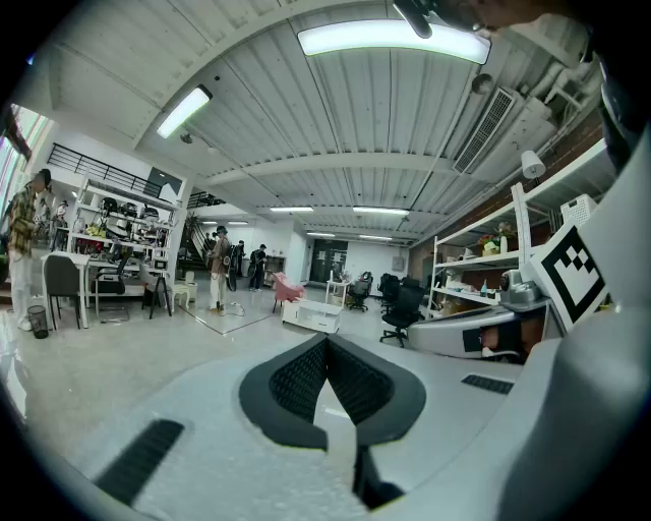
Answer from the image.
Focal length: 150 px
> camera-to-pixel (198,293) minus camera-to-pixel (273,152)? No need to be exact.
That's about 101 centimetres.
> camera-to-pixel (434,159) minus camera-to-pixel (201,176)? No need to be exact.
That's about -138 centimetres.
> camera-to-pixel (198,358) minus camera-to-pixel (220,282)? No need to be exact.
That's about -143 centimetres.
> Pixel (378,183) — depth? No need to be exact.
It's roughly 278 centimetres from the lens.
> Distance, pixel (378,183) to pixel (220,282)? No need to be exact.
roughly 362 centimetres
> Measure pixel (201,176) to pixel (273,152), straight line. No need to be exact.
Close to 228 centimetres.
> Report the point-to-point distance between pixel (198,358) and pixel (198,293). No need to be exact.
Around 283 centimetres.
